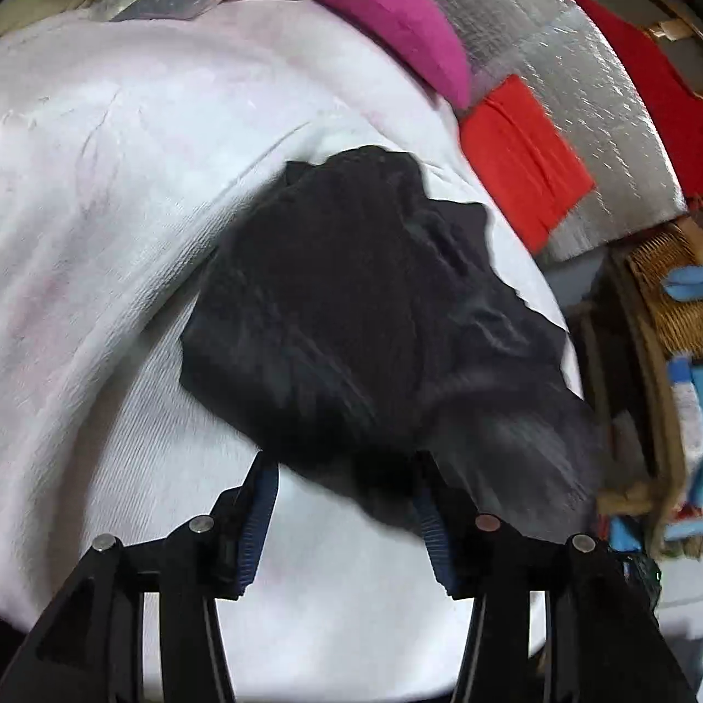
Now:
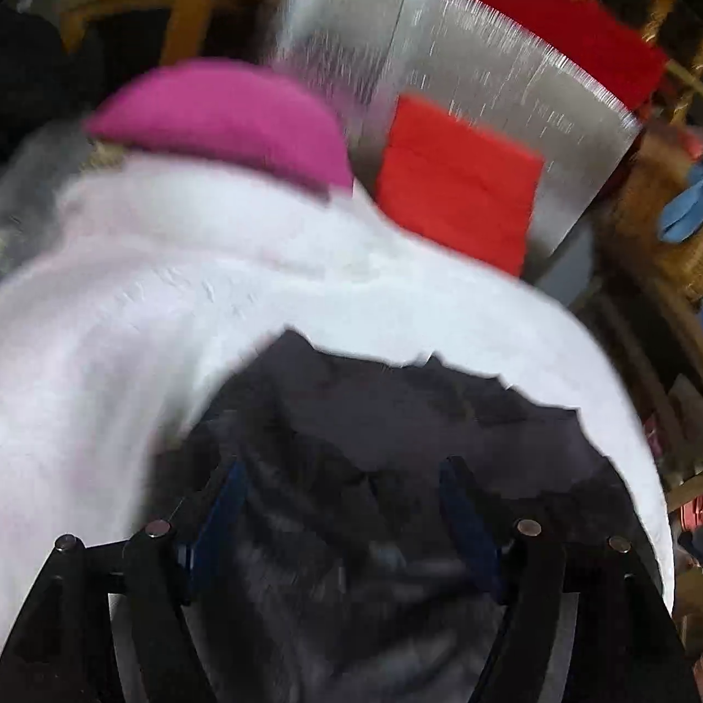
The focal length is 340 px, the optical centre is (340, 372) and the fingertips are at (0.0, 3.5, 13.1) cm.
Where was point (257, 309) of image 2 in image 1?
[364, 139]
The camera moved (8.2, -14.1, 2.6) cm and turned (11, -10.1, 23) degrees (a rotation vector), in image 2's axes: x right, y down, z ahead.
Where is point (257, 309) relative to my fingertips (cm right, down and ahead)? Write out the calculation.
Match in image 1: (364, 139)
Lens distortion: too large to triangulate
Depth by eye: about 35.4 cm
Right of the camera: about -8.9 cm
Down from the camera: about -6.8 cm
From the fingertips = (right, down, depth) - fingertips = (-8.9, -6.8, 35.4) - (0.0, 3.5, 13.1) = (-8.9, -10.3, 22.3) cm
Is that point where the fingertips would close? no
